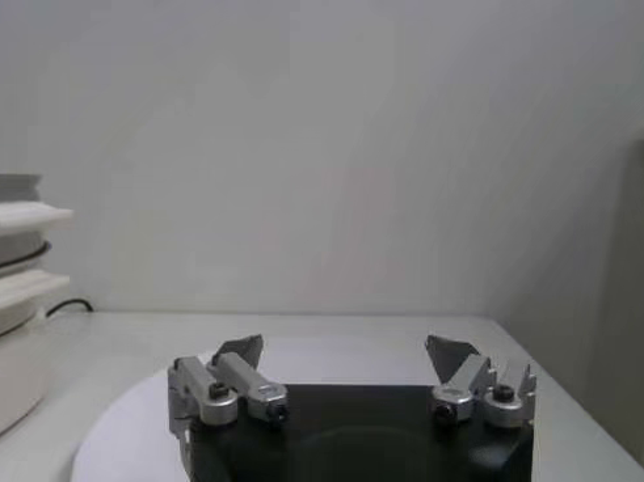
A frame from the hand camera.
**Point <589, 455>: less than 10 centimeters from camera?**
No

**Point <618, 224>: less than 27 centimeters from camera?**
No

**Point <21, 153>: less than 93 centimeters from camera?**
Yes

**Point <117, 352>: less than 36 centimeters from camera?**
No

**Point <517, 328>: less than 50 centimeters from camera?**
No

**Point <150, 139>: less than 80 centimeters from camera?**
Yes

